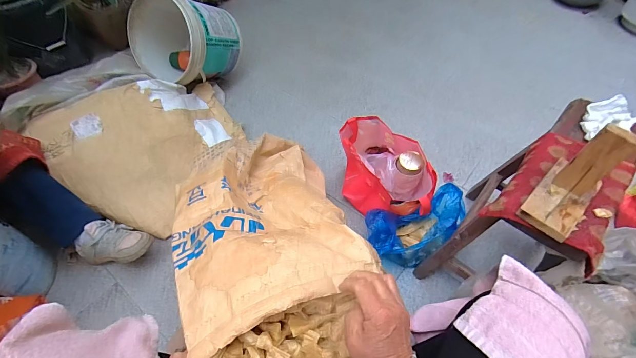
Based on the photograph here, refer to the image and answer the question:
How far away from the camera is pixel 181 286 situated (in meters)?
0.475

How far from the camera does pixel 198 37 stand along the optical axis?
43.36 inches

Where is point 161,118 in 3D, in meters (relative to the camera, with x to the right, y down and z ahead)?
(-0.552, -0.212, 1.111)

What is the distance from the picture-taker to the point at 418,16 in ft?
5.404

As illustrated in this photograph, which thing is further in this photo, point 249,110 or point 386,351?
point 249,110

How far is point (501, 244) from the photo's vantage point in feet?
2.988

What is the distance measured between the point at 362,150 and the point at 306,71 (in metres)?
0.569

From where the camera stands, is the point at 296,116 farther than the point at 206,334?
Yes

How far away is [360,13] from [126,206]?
4.861 ft

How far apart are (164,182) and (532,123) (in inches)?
54.26

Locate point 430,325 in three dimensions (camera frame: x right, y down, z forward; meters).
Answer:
(0.226, 0.295, 0.635)

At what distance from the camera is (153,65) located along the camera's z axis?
1.300 metres

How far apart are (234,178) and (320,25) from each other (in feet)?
4.209

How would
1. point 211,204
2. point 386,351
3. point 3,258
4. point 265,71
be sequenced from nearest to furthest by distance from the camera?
point 386,351 → point 211,204 → point 3,258 → point 265,71

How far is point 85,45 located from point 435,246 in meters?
1.844

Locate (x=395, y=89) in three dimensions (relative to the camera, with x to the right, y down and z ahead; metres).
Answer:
(0.337, -0.388, 1.366)

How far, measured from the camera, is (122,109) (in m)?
1.058

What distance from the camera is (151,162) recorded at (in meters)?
1.017

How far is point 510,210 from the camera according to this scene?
51.6 cm

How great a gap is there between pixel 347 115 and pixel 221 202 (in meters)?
0.818

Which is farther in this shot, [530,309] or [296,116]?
[296,116]

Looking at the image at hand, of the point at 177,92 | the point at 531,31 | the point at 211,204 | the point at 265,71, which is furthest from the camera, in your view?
the point at 531,31

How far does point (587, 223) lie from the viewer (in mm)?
492
